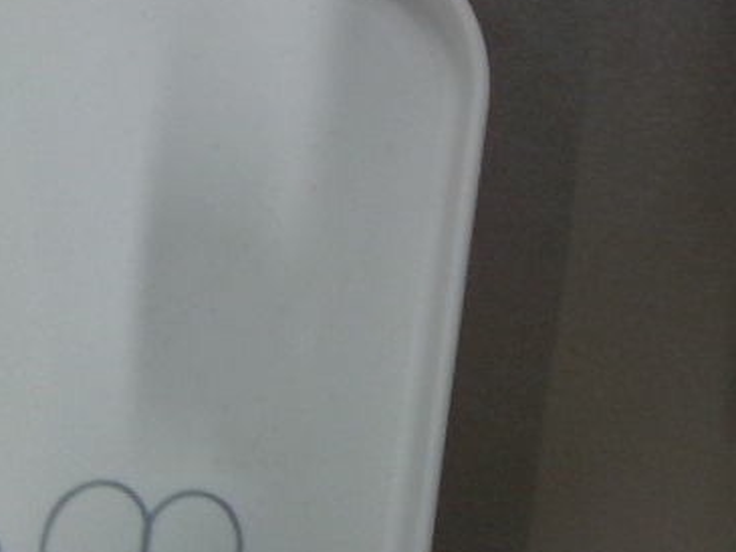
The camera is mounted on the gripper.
**Question:** distance from camera to pixel (253, 89) (centimetres)? A rough figure will do.
**Answer:** 20 centimetres

**Question:** How far apart, point to point, are pixel (480, 452) and pixel (349, 458) (centimetres)? A rough figure will do.
**Answer:** 3 centimetres

**Question:** distance camera pixel (226, 115)
Measure in centimetres. A rough figure will do.
**Answer:** 20 centimetres

